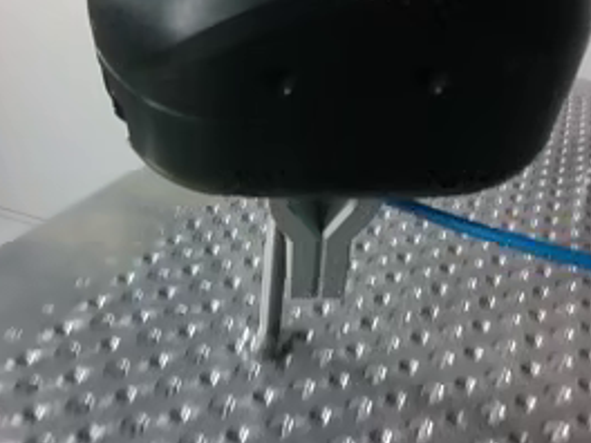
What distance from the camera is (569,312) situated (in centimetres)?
29.6

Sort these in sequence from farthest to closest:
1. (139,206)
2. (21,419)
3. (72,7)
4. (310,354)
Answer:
(72,7)
(139,206)
(310,354)
(21,419)

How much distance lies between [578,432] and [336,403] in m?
0.08

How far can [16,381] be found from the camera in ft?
0.73

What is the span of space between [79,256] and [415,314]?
14.7 centimetres

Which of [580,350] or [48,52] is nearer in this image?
[580,350]

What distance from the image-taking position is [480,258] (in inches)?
12.84

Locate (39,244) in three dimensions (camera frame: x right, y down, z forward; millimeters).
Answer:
(-115, 11, 302)

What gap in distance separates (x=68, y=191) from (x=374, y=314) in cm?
140.4

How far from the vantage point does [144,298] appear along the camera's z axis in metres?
0.27

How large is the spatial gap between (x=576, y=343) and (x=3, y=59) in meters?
1.47

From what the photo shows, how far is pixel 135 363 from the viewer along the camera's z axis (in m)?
0.23

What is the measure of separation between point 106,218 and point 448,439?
0.19 metres

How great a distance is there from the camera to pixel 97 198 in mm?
348

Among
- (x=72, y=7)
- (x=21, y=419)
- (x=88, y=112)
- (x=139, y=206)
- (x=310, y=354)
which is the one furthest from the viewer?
(x=88, y=112)

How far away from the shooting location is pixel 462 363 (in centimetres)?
25.2

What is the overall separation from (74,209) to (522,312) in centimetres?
21.4

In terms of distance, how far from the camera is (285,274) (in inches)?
9.42

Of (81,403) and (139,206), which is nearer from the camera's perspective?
(81,403)

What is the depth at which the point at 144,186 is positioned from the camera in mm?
365

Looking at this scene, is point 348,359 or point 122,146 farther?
point 122,146

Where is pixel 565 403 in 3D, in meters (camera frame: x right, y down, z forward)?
(0.092, 0.063, 0.238)

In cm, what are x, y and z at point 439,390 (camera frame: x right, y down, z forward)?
(5.0, 5.9, 23.7)
